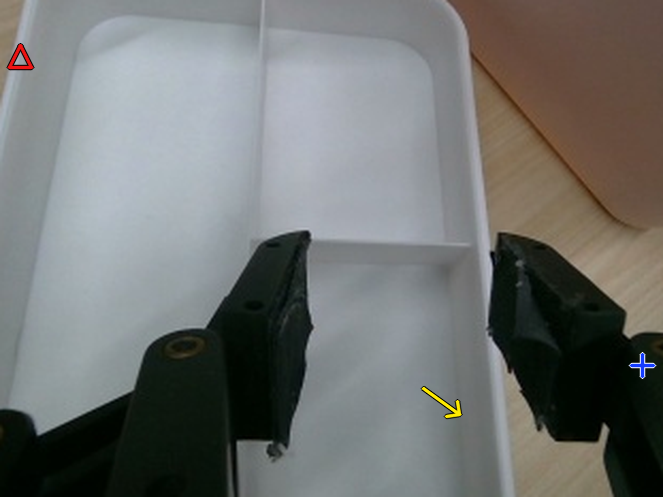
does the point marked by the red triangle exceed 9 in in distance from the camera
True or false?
False.
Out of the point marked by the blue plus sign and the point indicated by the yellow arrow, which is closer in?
point marked by the blue plus sign
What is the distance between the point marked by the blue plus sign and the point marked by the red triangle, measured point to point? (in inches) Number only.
7.9
